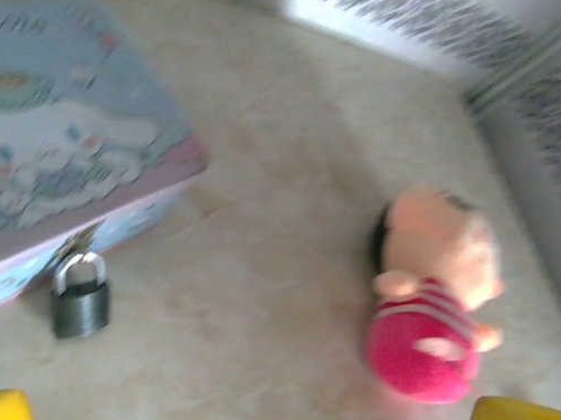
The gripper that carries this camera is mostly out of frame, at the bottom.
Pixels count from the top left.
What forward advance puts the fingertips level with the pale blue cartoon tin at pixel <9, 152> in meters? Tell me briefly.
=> 0.125 m in the pointing direction.
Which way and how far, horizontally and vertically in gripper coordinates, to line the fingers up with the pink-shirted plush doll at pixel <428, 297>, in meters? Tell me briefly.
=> It's 0.129 m right and 0.104 m down.
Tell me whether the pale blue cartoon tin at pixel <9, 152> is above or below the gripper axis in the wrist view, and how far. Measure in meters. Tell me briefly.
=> Jog 0.026 m up.
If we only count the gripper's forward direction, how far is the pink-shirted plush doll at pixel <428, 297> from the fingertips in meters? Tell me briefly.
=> Roughly 0.215 m ahead of the tips.
